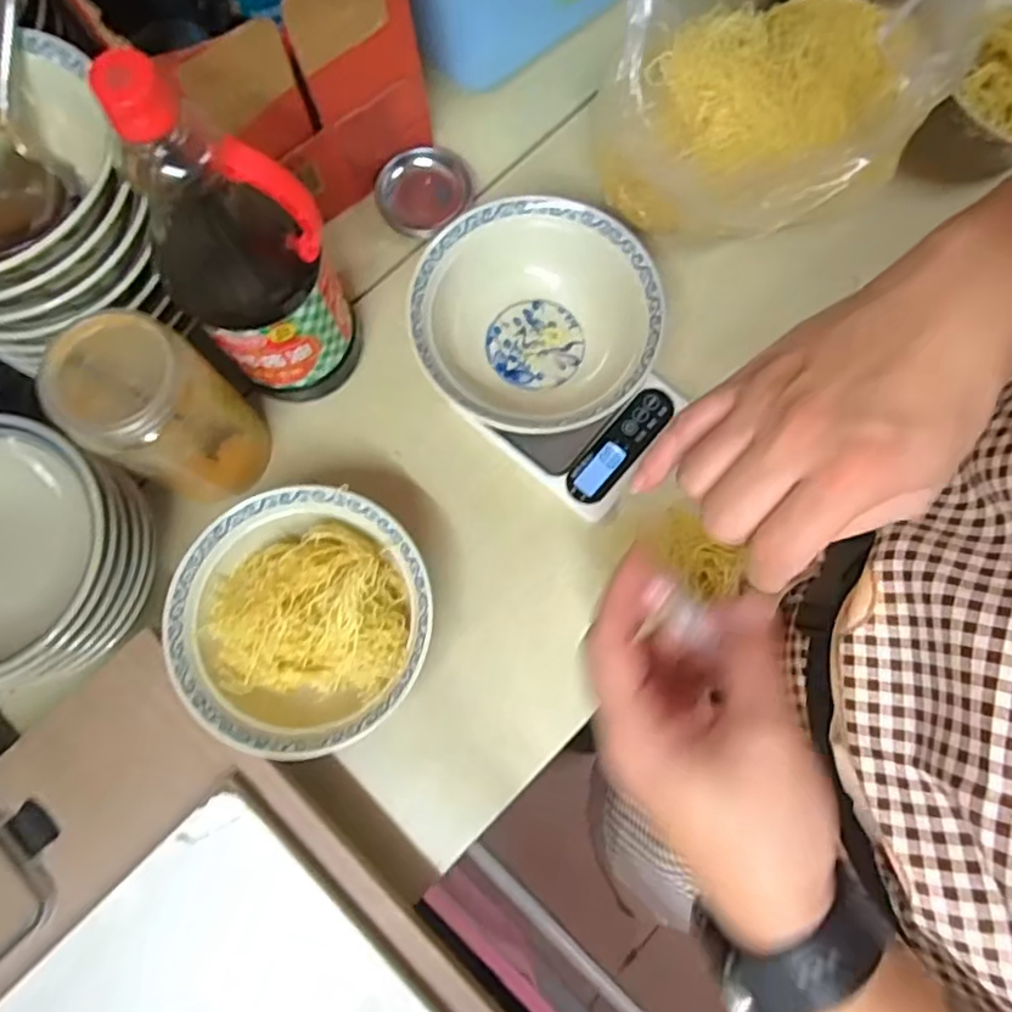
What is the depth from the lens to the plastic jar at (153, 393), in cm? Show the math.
Opposite edges: (47, 348), (270, 459)
Real span across the line of sight ≈ 18.3 cm
Span in pixels = sqrt((270 - 47)^2 + (459 - 348)^2) = 249 px
Focal length ≈ 680 px
Depth = focal length * real span / span in pixels = 680 * 18.3 / 249 = 50.0 cm
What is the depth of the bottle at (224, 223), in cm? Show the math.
Opposite edges: (146, 56), (271, 395)
Real span across the line of sight ≈ 24.6 cm
Span in pixels = sqrt((271 - 146)^2 + (395 - 56)^2) = 361 px
Depth = focal length * real span / span in pixels = 680 * 24.6 / 361 = 46.3 cm
